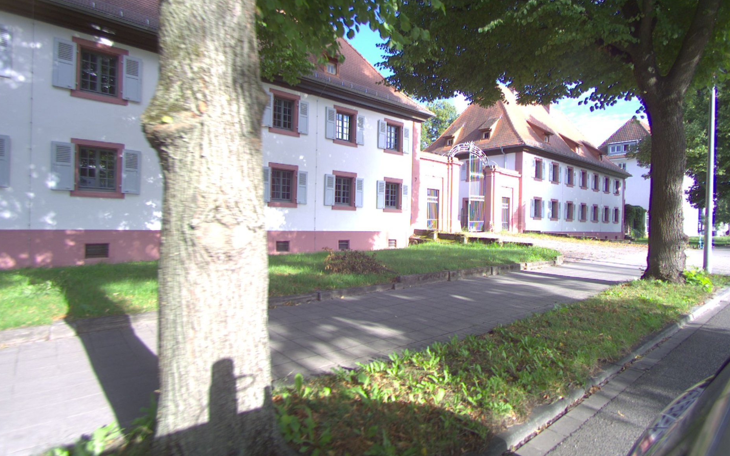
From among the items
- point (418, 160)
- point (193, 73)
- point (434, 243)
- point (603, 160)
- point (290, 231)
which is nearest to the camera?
point (193, 73)

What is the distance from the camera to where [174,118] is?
186cm

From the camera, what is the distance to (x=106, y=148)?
12172 millimetres

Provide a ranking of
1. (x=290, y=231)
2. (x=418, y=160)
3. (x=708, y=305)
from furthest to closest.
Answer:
(x=418, y=160) > (x=290, y=231) > (x=708, y=305)

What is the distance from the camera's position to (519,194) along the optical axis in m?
29.2

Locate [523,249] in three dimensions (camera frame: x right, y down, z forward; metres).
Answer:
(5.79, 0.76, 14.35)

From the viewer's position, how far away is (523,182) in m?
29.4

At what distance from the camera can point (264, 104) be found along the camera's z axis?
2315 millimetres

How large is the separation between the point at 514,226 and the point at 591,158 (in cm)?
1450

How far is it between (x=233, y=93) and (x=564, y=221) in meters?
36.3

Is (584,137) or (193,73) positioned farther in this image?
(584,137)

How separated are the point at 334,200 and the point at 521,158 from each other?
58.4 ft

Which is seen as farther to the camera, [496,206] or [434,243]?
[496,206]

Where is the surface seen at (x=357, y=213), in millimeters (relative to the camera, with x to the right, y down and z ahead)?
(-327, -667, 18722)

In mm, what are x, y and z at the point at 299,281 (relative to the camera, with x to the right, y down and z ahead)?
(-1218, 968, 7276)

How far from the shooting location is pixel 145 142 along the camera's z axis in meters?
12.7

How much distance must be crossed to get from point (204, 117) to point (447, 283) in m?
7.19

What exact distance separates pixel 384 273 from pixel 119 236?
9081 millimetres

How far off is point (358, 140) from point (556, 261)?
10.2 meters

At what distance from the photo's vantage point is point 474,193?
3221 centimetres

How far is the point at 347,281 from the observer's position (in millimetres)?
7654

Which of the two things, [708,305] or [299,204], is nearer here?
[708,305]

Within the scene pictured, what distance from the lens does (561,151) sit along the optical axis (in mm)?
31999
